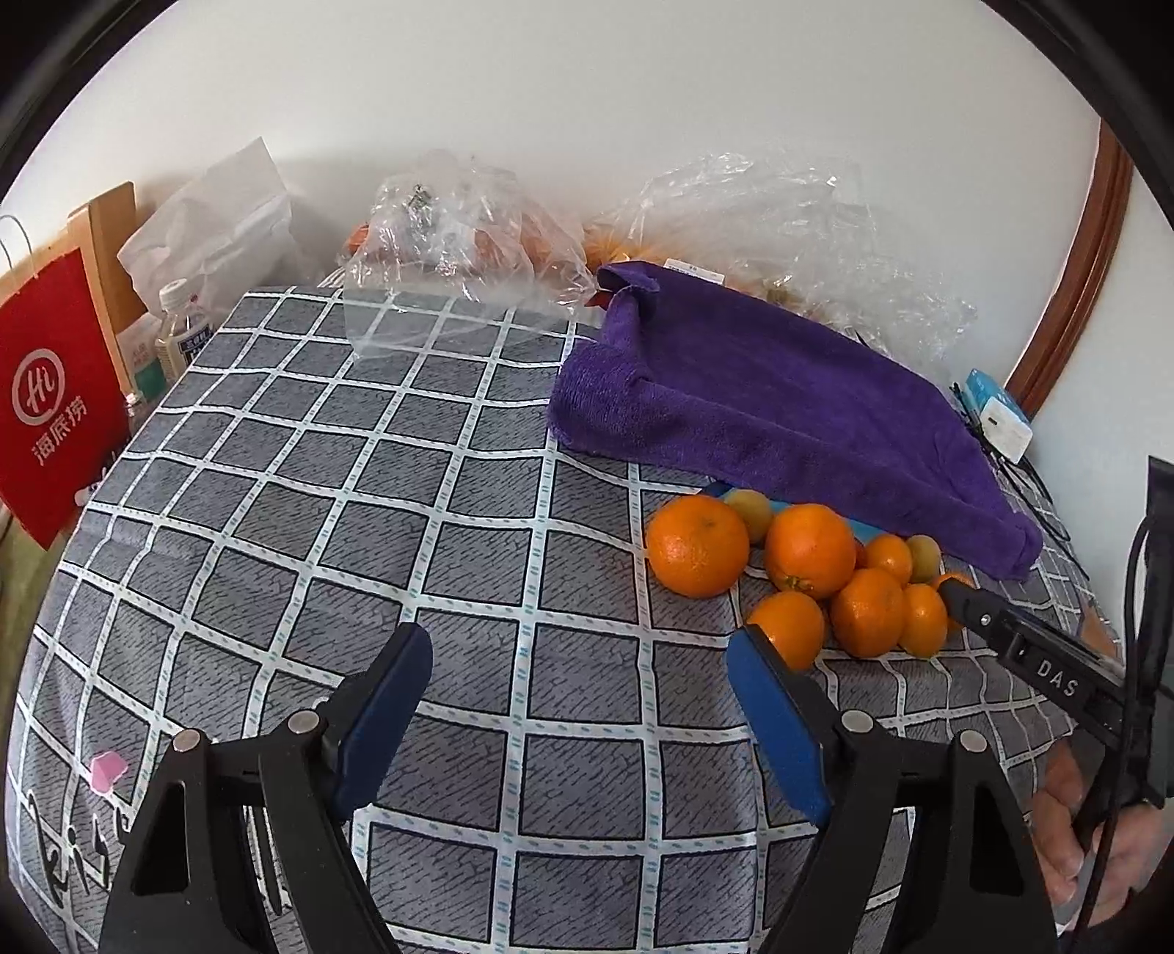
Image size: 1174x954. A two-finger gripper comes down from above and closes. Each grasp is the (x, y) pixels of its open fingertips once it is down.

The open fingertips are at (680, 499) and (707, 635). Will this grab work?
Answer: Yes

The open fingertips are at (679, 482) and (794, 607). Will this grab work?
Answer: No

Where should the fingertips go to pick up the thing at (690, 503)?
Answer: [[624, 516], [753, 601]]

